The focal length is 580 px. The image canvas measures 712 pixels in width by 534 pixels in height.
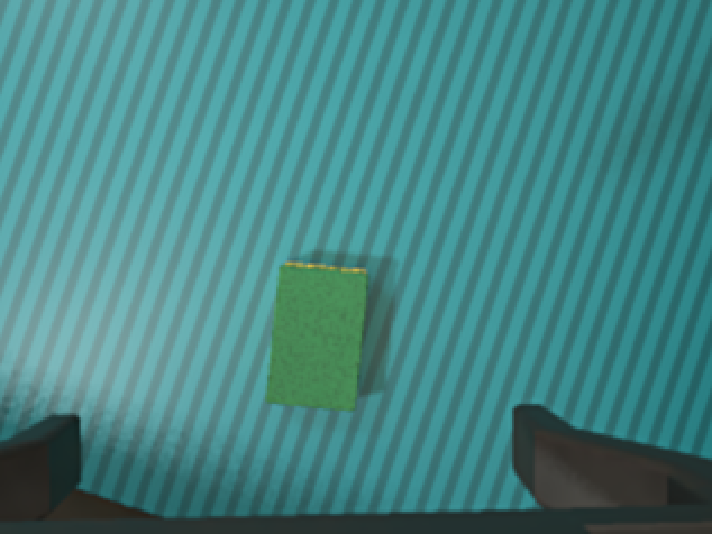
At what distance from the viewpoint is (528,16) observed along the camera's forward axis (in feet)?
1.317

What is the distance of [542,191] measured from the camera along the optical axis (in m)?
0.408

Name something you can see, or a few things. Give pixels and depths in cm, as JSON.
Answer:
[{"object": "sponge", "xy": [317, 337], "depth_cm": 38.1}]

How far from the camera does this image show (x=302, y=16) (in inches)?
15.65

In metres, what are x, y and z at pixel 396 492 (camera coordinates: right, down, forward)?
(0.029, 0.158, 0.417)

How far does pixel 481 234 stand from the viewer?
409 millimetres

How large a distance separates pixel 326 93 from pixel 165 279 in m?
0.174

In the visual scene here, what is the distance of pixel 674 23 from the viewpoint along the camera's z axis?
1.327 feet

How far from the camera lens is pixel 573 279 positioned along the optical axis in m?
0.412

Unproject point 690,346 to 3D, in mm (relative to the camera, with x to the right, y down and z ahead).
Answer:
(238, 56, 417)

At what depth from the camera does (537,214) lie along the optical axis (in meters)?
0.409

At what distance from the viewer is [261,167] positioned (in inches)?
15.84
